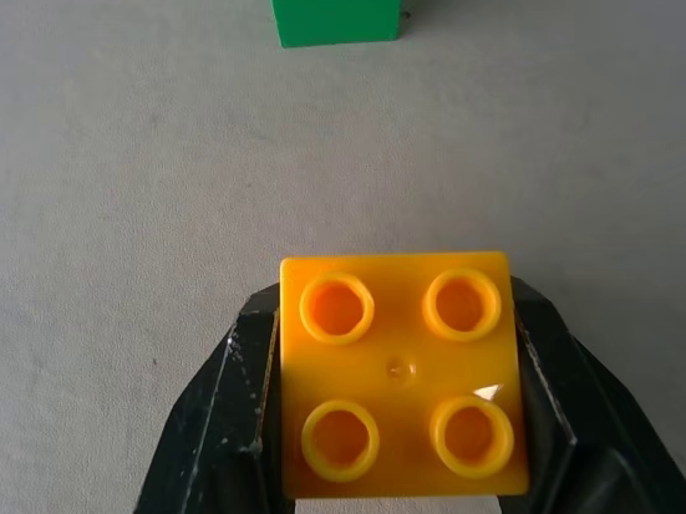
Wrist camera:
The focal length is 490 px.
(1) Which is farther away in this picture, the point at (204, 168) or the point at (401, 346)? Use a full sentence.
Solution: Depth comparison of the point at (204, 168) and the point at (401, 346): the farther is the point at (204, 168).
(2) Depth reading at the point at (156, 375)? Use a full sentence.
Solution: Measured from the camera, the point at (156, 375) is 10.5 cm away.
(3) Is the point at (199, 196) farther from the camera than the point at (603, 397), or is it the other way around? Use a full sentence.
Solution: Given the point at (199, 196) and the point at (603, 397), the farther one from the lens is the point at (199, 196).
(4) Would you say the point at (49, 88) sits under 6 cm away from the camera? Yes or no?
Solution: no
(5) How far is the point at (376, 164) from where the picture was taken? Use a full sentence.
Solution: The depth of the point at (376, 164) is 12.2 cm.
